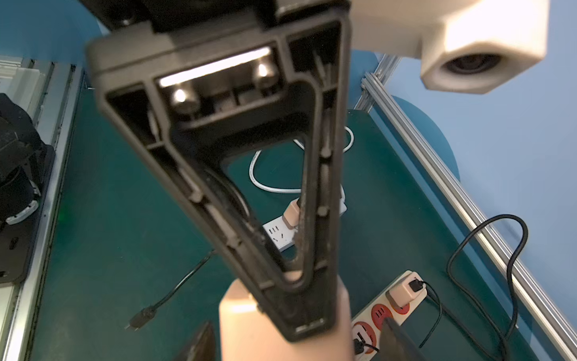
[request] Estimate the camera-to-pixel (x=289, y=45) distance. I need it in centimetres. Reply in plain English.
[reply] The distance between the lens and pixel (x=289, y=45) is 7.3 centimeters.
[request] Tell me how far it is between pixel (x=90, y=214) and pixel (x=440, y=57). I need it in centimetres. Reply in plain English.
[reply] As the crow flies, pixel (x=90, y=214) to pixel (x=440, y=57) is 45.1 centimeters.
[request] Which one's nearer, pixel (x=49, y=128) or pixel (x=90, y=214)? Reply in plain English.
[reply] Of pixel (x=49, y=128) and pixel (x=90, y=214), the lower depth value goes to pixel (x=90, y=214).
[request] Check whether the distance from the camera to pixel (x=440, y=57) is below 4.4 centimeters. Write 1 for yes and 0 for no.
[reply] 0
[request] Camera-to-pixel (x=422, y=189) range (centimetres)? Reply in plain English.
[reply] The estimated depth of pixel (x=422, y=189) from the camera is 69.8 centimeters.
